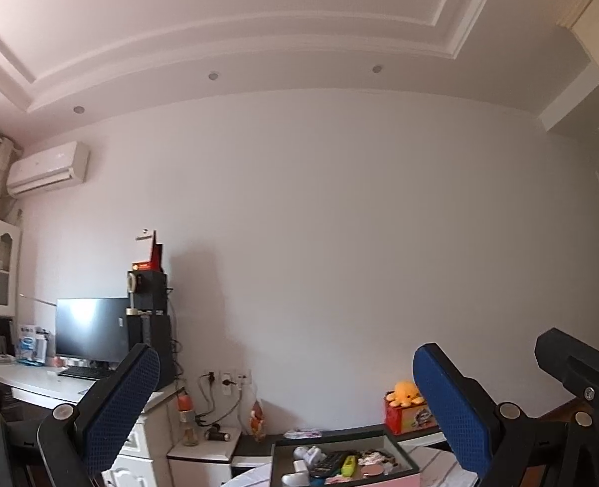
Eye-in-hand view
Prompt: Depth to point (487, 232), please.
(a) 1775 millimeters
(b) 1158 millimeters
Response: (a)

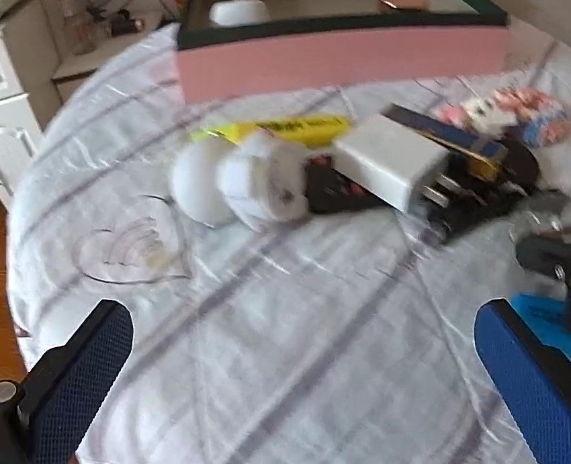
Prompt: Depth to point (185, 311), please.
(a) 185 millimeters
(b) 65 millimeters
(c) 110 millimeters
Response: (a)

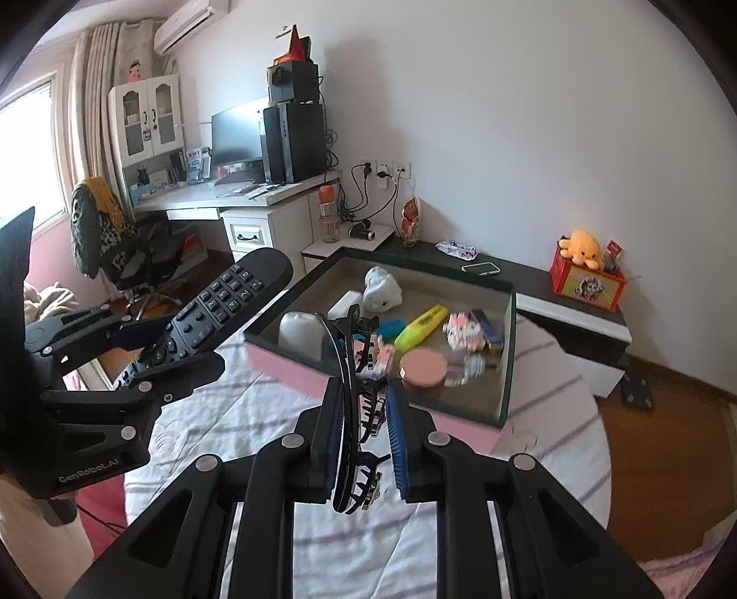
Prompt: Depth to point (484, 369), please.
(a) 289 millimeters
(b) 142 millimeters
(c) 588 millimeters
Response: (a)

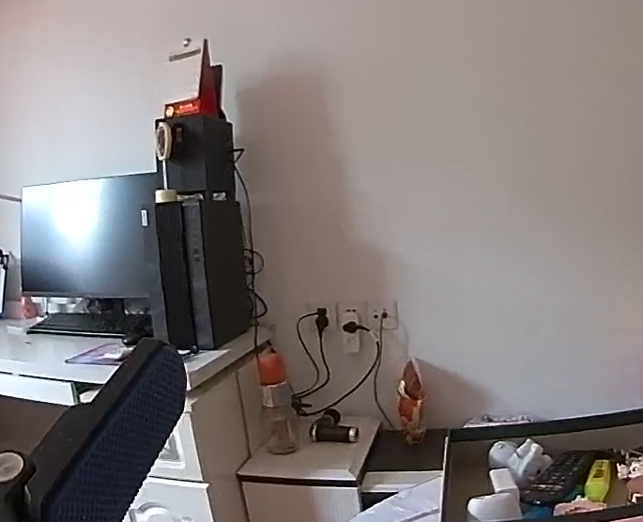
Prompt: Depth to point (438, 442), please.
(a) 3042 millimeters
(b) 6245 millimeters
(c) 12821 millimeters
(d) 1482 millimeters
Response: (d)

